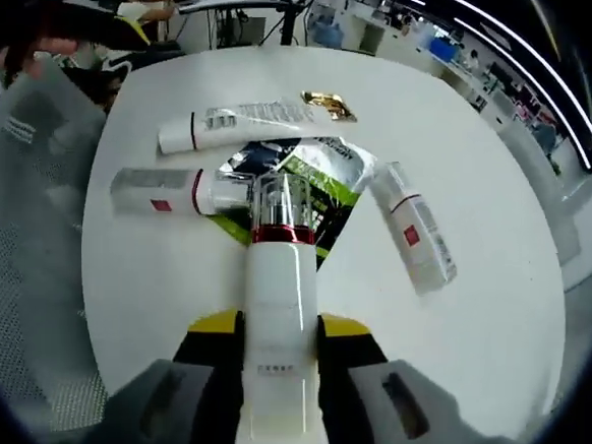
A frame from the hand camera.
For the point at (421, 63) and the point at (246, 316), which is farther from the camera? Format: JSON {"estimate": "point at (421, 63)"}
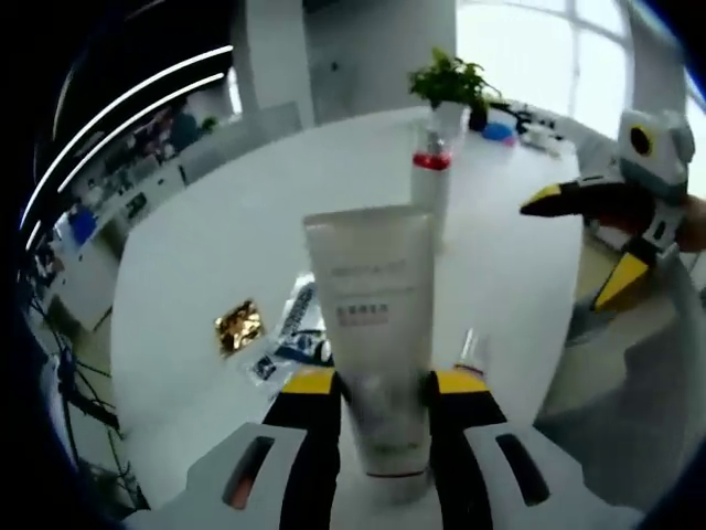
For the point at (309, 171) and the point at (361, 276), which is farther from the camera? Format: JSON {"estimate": "point at (309, 171)"}
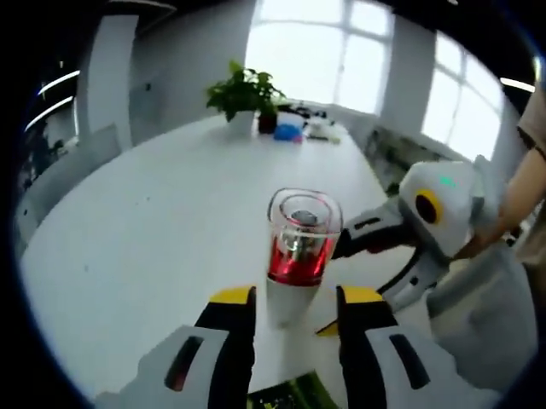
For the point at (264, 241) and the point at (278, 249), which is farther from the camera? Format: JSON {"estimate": "point at (264, 241)"}
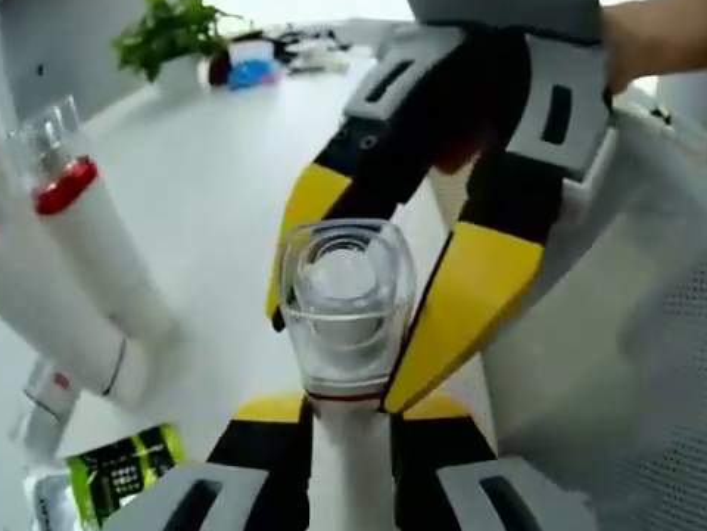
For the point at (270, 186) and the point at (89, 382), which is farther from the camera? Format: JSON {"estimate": "point at (270, 186)"}
